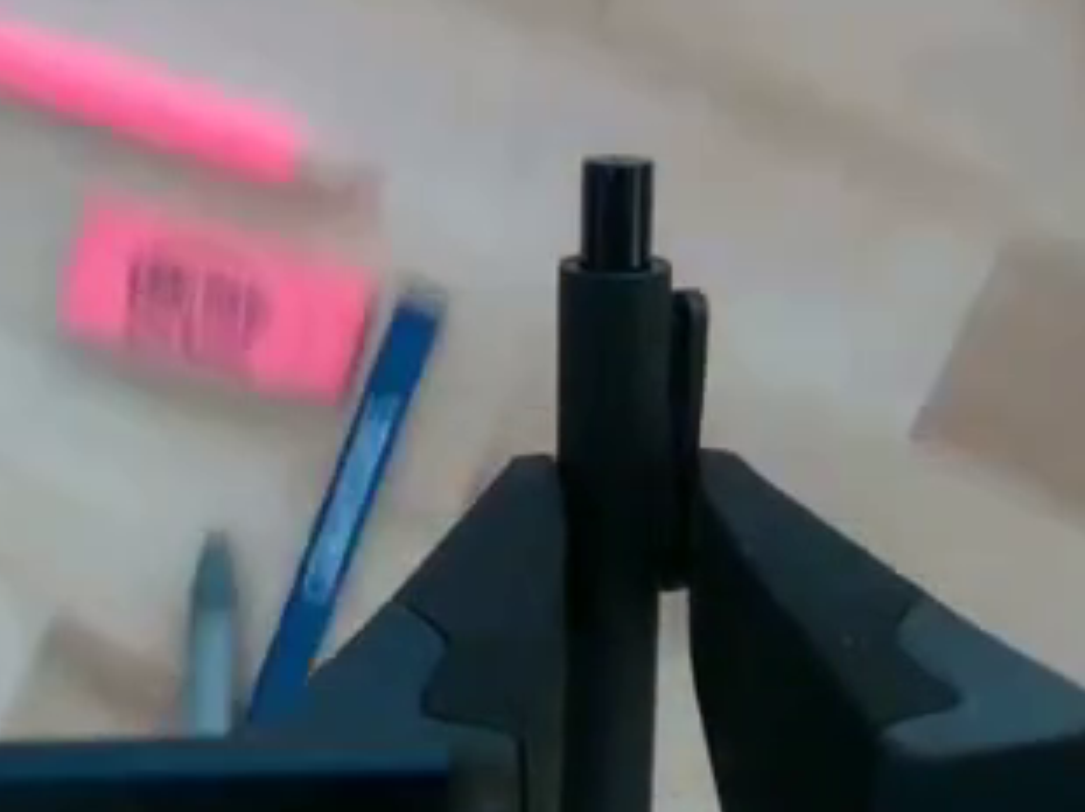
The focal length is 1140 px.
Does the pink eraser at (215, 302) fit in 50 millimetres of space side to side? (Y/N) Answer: Y.
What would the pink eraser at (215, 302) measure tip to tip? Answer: About 55 millimetres.
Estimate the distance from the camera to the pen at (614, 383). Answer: 98 millimetres.
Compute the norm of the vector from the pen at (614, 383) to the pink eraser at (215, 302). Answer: Estimated: 110 millimetres.
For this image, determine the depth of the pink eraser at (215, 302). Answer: 191 millimetres or so.
